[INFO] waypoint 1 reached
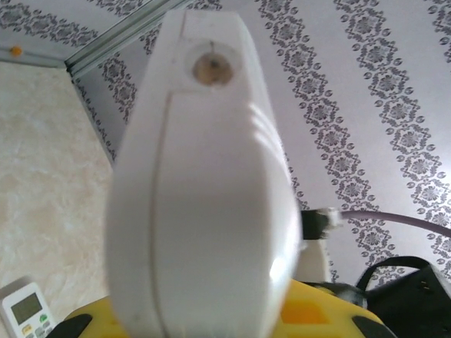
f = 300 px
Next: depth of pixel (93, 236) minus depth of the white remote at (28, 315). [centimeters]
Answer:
Roughly 17.6 centimeters farther from the camera.
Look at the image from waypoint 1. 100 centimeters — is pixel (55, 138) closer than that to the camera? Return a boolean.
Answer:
true
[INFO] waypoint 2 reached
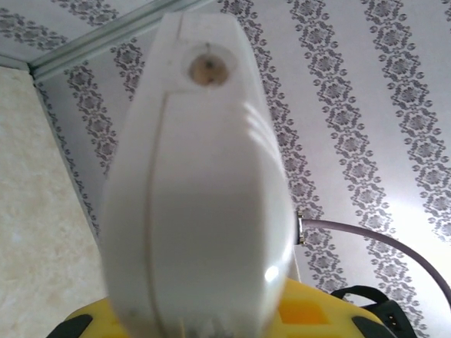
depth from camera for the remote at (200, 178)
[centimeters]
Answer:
4.7 centimeters.
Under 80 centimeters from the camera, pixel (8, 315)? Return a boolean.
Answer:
true
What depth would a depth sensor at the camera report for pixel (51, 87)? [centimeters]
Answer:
I'd estimate 73.1 centimeters.
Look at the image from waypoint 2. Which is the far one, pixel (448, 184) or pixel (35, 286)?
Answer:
Pixel (448, 184) sits farther back.
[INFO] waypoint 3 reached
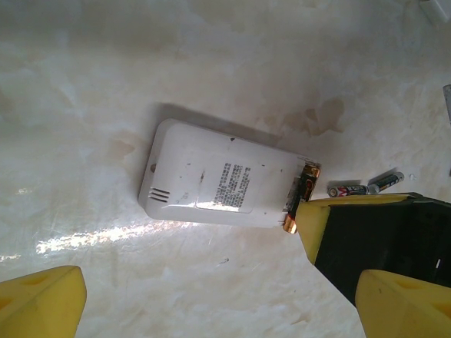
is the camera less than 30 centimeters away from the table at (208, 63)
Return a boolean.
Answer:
true
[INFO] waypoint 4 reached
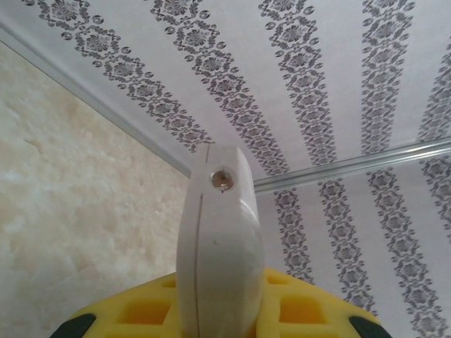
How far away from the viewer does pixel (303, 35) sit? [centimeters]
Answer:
Pixel (303, 35) sits about 46.6 centimeters away.
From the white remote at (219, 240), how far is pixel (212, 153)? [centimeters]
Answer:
Looks like 2.9 centimeters.
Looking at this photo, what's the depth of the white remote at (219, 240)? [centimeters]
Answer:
It's about 5.7 centimeters away.
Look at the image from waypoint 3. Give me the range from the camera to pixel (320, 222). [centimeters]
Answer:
17.0 centimeters from the camera.
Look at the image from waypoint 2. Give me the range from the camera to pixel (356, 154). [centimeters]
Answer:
I'd say 64.8 centimeters.
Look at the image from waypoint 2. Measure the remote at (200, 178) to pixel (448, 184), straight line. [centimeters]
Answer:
It's about 74.5 centimeters.
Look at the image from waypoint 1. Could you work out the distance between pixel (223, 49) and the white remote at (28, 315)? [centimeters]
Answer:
They're about 49.3 centimeters apart.
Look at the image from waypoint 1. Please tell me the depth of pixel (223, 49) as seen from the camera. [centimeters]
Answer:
6.2 centimeters or so.
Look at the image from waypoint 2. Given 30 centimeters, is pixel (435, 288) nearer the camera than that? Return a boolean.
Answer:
false
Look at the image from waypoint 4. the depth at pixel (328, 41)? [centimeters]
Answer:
Somewhere near 48.2 centimeters.
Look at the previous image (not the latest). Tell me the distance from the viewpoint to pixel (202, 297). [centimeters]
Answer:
Around 21.2 centimeters.
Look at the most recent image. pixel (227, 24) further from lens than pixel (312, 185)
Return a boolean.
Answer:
false
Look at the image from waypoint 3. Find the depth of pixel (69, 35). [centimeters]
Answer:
Looks like 12.9 centimeters.
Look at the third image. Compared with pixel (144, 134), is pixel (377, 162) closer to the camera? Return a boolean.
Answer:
false
